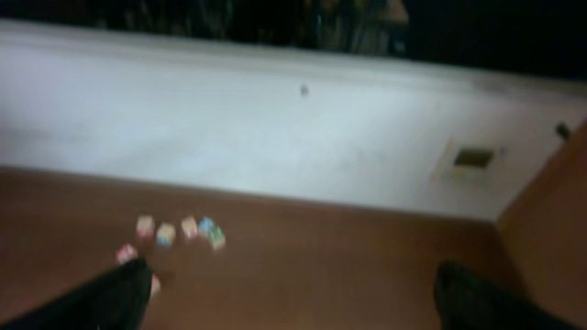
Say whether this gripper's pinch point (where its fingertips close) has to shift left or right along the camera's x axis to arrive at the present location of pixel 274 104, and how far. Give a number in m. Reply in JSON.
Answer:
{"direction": "left", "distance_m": 0.035}

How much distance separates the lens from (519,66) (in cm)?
58.1

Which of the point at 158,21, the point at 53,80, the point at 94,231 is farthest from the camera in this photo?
the point at 94,231

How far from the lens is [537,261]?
68.0 centimetres

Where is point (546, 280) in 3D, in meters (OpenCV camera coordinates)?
(0.564, 0.259, 0.651)

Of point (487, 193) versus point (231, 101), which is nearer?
point (231, 101)

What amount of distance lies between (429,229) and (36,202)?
1.03m

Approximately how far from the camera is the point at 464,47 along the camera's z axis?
0.57m

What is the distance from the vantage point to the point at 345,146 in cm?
70.4

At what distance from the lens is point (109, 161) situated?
31.33 inches

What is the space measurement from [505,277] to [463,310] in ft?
2.69

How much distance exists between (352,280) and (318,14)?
563mm

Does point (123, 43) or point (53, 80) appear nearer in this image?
point (123, 43)

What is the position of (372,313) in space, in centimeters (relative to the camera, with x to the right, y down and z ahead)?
(17.2, 31.2, 61.9)

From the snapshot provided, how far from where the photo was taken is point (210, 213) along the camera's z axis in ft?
2.56

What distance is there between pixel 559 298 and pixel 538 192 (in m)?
0.23

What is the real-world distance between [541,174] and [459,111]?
28.7 centimetres

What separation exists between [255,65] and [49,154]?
63.7 cm

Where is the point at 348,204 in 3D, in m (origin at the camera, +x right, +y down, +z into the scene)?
(0.164, 0.116, 0.841)

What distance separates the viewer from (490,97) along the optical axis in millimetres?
591

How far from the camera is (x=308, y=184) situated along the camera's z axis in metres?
0.80

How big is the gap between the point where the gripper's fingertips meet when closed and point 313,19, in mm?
559

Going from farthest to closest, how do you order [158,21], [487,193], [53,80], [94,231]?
[487,193]
[94,231]
[53,80]
[158,21]

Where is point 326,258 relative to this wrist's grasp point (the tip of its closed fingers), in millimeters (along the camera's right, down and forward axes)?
(84, 190, 614)

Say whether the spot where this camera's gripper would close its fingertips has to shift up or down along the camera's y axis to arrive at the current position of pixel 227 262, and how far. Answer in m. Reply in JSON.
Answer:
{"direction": "down", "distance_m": 0.191}

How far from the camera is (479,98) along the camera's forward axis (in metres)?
0.59

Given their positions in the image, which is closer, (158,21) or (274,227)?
(158,21)
